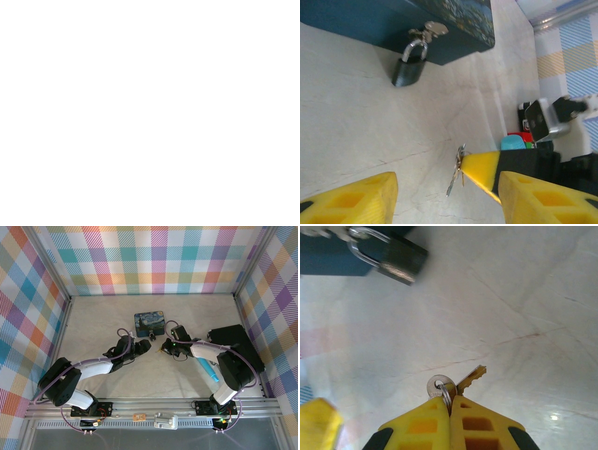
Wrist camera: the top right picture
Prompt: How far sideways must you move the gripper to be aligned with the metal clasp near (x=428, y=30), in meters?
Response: left: 0.016

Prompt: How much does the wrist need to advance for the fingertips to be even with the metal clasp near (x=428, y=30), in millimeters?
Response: 97

